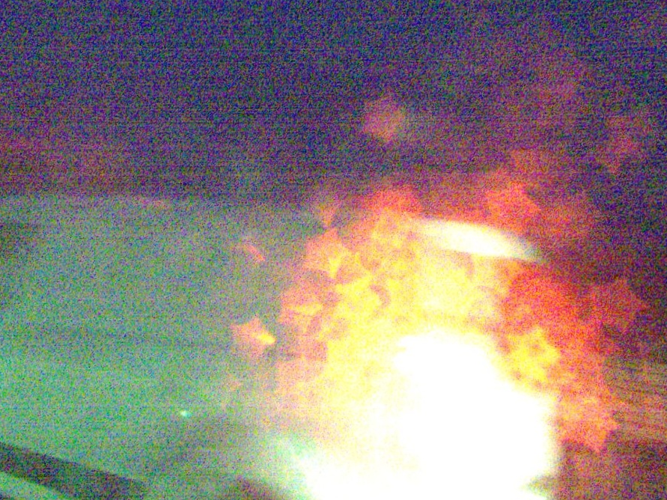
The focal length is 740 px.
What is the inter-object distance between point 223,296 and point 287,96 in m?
0.84

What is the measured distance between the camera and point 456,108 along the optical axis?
272 cm

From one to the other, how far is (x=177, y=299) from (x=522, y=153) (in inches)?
58.7

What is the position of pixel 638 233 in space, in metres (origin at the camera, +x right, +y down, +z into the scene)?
(0.98, -0.05, 2.58)

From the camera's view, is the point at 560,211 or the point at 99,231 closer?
the point at 560,211

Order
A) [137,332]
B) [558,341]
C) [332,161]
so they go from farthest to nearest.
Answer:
[137,332] → [332,161] → [558,341]

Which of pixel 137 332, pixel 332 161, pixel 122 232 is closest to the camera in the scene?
pixel 332 161

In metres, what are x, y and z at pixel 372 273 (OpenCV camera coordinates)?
(0.14, 0.09, 2.83)

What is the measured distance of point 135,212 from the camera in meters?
3.38

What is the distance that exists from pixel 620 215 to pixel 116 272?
6.93ft

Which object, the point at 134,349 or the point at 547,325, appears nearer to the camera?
the point at 547,325

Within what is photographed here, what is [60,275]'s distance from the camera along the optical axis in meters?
3.44

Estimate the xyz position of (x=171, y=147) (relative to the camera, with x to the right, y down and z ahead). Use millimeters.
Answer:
(-700, -429, 3140)

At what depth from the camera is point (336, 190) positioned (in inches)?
118

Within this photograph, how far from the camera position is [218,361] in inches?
116

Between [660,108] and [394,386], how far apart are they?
120cm

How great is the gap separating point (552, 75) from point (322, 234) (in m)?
1.00

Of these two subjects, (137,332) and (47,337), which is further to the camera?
(47,337)

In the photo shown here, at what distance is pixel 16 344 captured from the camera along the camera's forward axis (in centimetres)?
343

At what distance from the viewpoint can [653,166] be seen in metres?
2.46

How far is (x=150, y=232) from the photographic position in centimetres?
329

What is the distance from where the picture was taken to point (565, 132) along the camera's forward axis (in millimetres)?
2493

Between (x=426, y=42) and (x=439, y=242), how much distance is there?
0.69 m
